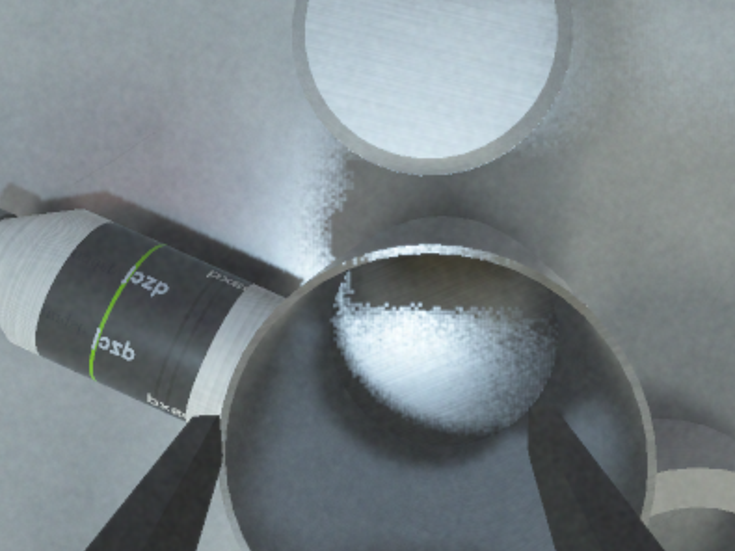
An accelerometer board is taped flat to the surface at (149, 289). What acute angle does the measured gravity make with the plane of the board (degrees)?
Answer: ~50°
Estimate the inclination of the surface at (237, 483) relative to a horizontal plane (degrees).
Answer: ~89°
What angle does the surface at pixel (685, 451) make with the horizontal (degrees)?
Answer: ~90°
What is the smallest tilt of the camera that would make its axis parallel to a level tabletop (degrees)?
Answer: ~79°
